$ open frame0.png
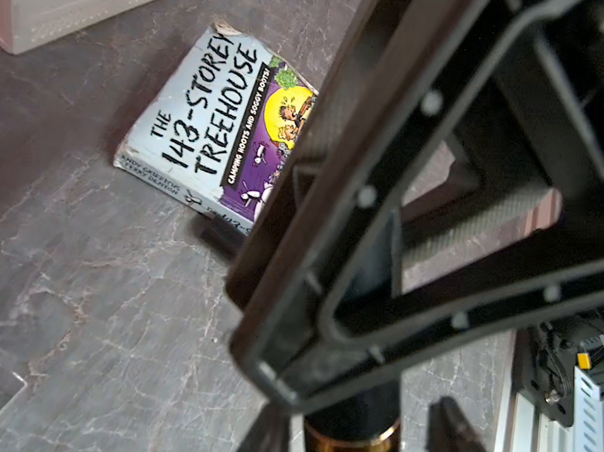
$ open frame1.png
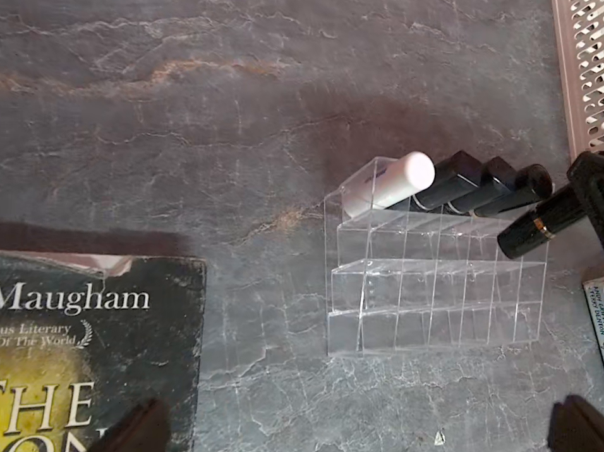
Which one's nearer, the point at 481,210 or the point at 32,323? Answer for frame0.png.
It looks like the point at 481,210 is nearer.

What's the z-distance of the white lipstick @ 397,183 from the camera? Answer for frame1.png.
I'd estimate 20.4 cm.

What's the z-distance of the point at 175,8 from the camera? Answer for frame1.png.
It's about 27.3 cm away.

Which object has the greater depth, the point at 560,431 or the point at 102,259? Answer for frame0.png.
I'd go with the point at 560,431.

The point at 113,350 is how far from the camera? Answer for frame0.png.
Roughly 25.3 cm.

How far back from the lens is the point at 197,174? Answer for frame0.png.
The camera is 29.3 cm from the point at 197,174.

